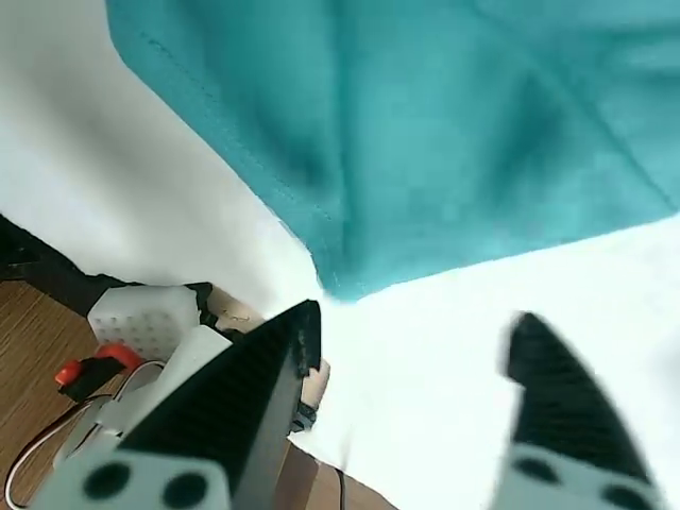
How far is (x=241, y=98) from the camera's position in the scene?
0.462 feet

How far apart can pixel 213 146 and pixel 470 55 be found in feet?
0.28

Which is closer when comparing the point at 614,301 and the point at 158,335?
the point at 614,301

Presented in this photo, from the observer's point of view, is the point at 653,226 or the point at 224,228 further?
the point at 224,228

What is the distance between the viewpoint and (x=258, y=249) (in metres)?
0.18

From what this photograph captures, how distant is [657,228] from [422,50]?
79 millimetres

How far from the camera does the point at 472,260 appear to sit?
15.6 centimetres

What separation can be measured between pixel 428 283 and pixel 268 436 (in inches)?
3.51

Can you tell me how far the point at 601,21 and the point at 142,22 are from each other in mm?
117

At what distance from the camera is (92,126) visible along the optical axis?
166 millimetres

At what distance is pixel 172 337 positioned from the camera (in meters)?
0.22

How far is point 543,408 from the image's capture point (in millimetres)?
90

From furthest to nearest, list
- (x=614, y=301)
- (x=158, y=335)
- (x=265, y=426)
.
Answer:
(x=158, y=335) > (x=614, y=301) > (x=265, y=426)

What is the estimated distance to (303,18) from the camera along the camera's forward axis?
0.396 feet

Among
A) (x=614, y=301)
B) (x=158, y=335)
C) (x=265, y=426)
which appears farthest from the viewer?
(x=158, y=335)

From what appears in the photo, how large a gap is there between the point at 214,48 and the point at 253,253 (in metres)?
0.08

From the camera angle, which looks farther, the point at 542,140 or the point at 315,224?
the point at 315,224

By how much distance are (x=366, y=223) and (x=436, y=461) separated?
0.515ft

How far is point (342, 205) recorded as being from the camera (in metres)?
0.16

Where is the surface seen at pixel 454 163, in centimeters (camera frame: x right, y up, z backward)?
(2.9, 2.6, -13.5)

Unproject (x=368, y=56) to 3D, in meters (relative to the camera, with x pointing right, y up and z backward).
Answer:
(0.004, 0.051, -0.122)

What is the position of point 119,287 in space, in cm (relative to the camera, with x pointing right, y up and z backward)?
(-10.9, -1.5, -22.6)

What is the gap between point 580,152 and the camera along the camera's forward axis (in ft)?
0.40
